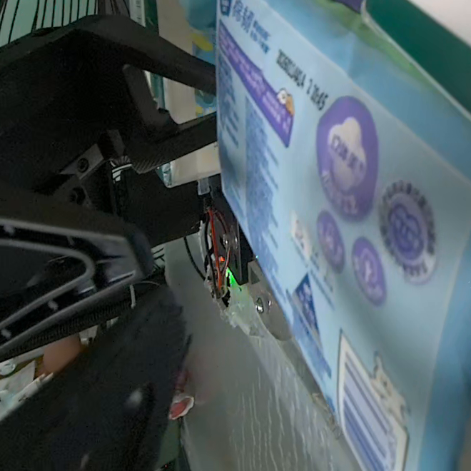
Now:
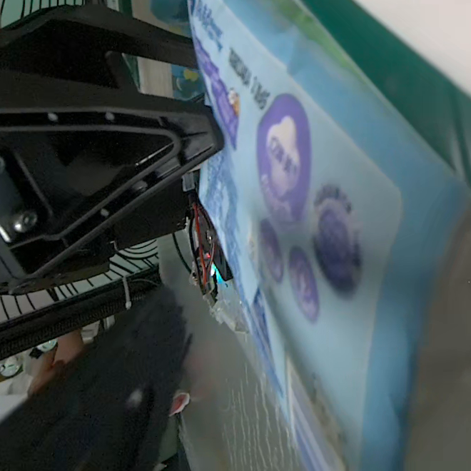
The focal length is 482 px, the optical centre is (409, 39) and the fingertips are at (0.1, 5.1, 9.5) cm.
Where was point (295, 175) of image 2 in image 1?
[362, 171]
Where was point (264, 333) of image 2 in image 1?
[309, 319]
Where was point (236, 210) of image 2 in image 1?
[274, 207]
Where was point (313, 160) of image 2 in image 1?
[381, 159]
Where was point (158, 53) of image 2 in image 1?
[180, 75]
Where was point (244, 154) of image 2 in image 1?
[299, 151]
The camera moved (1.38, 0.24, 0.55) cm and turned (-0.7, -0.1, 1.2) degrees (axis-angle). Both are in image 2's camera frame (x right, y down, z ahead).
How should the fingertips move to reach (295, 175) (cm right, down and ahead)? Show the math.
Match in image 1: (362, 171)
Lens distortion: small
With the camera's turn undone = (362, 171) rotated by (0.7, 0.1, -1.2) degrees = (366, 166)
Parallax in x = 366 - 295 = 71 px
Pixels from centre = 366 - 409 = -43 px
Depth = (focal length * move right - pixels from centre * move ahead) / parallax = (482 * 1.38 - (-43) * 0.55) / 71 = (665.16 - (-23.65)) / 71 = 688.81 / 71 = 9.7 cm
Right of the camera = (x - centre x) * depth / focal length = (295 - 409) * 9.7 / 482 = -2.3 cm
Down from the camera = (y - centre y) * depth / focal length = (175 - 39) * 9.7 / 482 = 2.7 cm
Offset = (right, down, depth) - fingertips = (-2.3, 2.7, 9.7) - (0.1, 5.1, 9.5) = (-2.4, -2.4, 0.2) cm
Is that point where the fingertips would close? no
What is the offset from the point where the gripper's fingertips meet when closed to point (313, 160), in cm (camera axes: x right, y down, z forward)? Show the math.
Match in image 1: (381, 159)
Lens distortion: small
With the camera's turn undone = (381, 159) rotated by (0.7, 0.1, -1.2) degrees = (384, 153)
Parallax in x = 384 - 313 = 71 px
Pixels from centre = 384 - 409 = -25 px
Depth = (focal length * move right - pixels from centre * move ahead) / parallax = (482 * 1.38 - (-25) * 0.55) / 71 = (665.16 - (-13.75)) / 71 = 678.91 / 71 = 9.6 cm
Right of the camera = (x - centre x) * depth / focal length = (313 - 409) * 9.6 / 482 = -1.9 cm
Down from the camera = (y - centre y) * depth / focal length = (160 - 39) * 9.6 / 482 = 2.4 cm
Offset = (right, down, depth) - fingertips = (-1.9, 2.4, 9.6) - (0.1, 5.1, 9.5) = (-2.0, -2.7, 0.1) cm
Is that point where the fingertips would close? no
